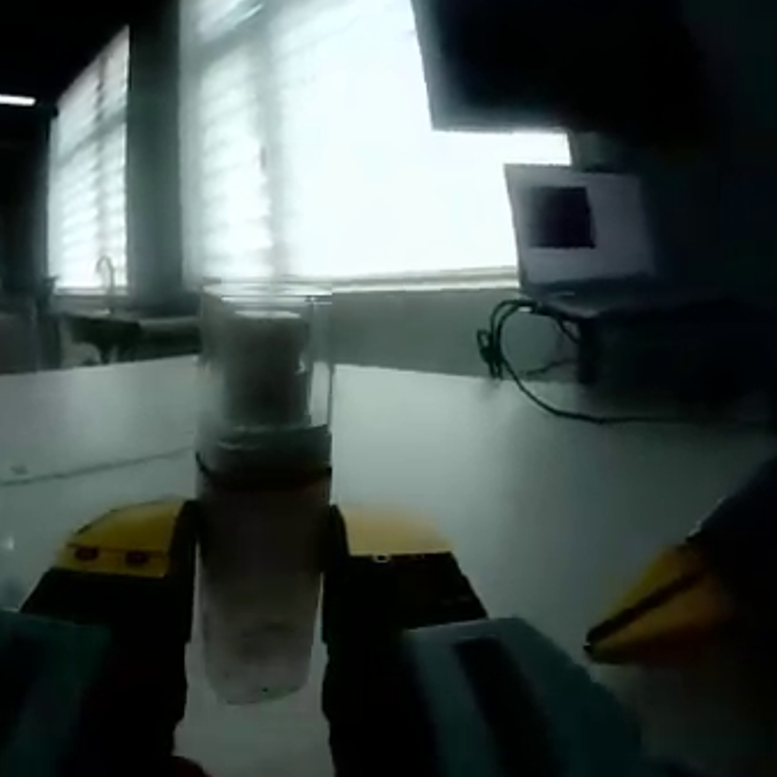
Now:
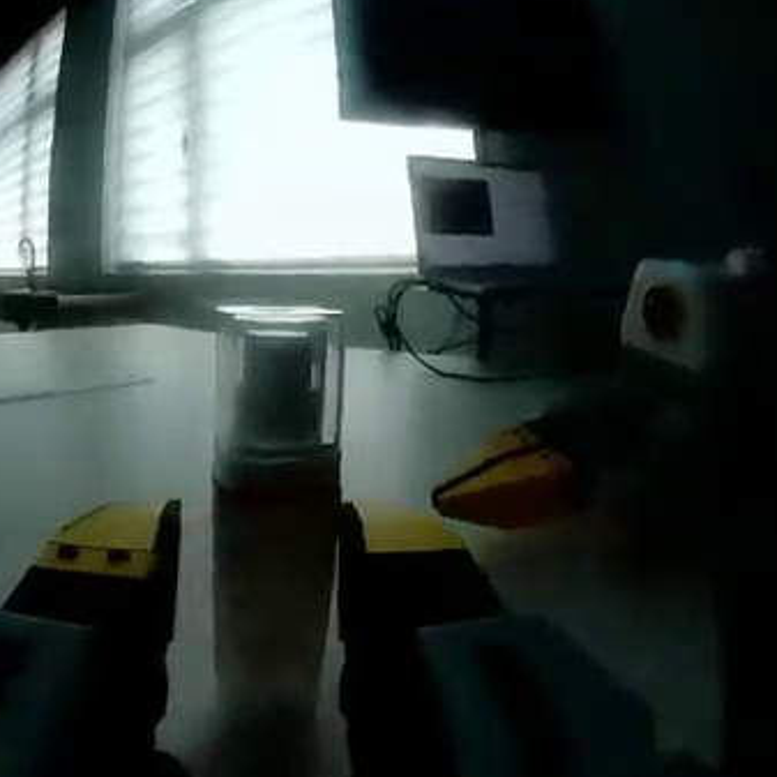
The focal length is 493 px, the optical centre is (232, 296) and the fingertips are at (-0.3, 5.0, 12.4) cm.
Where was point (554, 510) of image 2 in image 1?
[708, 641]
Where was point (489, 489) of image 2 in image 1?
[659, 634]
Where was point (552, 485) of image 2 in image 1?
[719, 626]
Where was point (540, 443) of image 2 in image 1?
[703, 567]
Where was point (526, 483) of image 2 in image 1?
[695, 626]
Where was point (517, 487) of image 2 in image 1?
[685, 631]
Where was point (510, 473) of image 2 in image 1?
[680, 613]
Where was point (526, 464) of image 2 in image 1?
[695, 600]
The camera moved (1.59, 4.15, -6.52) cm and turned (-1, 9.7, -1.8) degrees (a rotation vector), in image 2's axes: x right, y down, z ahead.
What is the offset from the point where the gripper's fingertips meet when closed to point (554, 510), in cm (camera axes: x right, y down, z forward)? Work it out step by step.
Match in image 1: (708, 641)
Lens distortion: too large to triangulate
Depth ≈ 15.6 cm
Right of the camera ≈ 13.3 cm
Down from the camera ≈ 8.8 cm
From the fingertips = (right, down, depth) - fingertips = (13.3, 8.8, 15.6) - (-0.3, 5.0, 12.4) = (13.6, 3.8, 3.2) cm
Between the fingers? no
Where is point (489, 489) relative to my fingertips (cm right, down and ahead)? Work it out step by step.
Match in image 1: (659, 634)
Lens distortion: too large to triangulate
Depth ≈ 16.8 cm
Right of the camera ≈ 10.4 cm
Down from the camera ≈ 7.8 cm
From the fingertips = (right, down, depth) - fingertips = (10.4, 7.8, 16.8) - (-0.3, 5.0, 12.4) = (10.7, 2.8, 4.4) cm
Between the fingers? no
